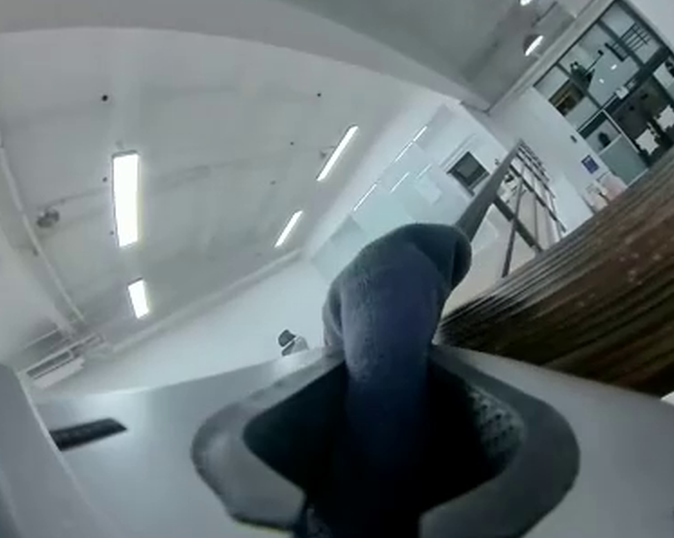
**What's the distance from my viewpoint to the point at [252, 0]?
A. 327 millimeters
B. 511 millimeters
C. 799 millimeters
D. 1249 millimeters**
C.

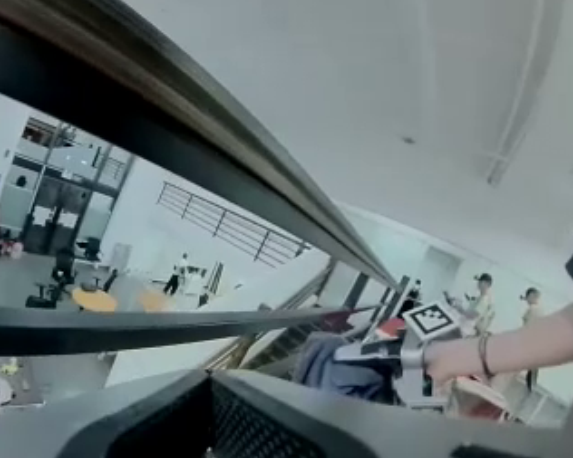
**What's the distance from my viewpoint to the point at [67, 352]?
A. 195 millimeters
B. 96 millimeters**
A.

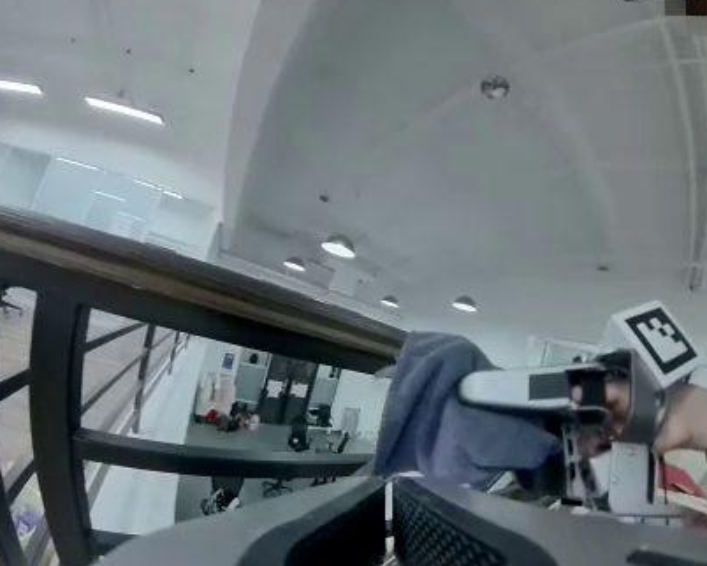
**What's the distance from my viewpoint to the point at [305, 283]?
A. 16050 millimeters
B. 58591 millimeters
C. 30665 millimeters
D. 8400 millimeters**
D.

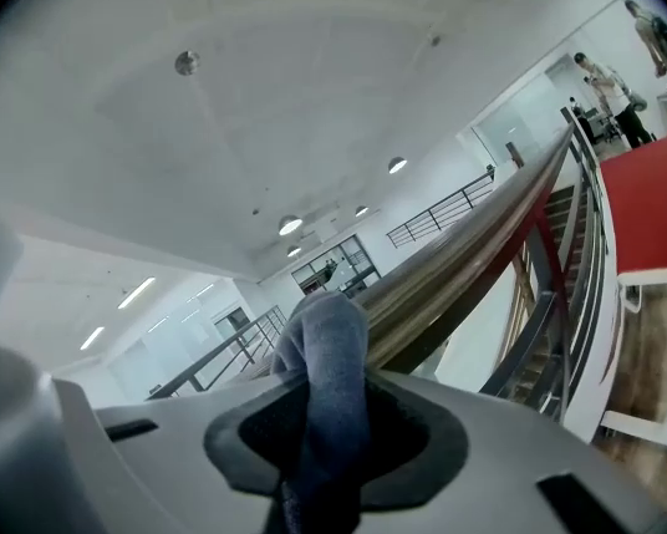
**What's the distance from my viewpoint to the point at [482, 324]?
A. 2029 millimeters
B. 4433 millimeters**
A.

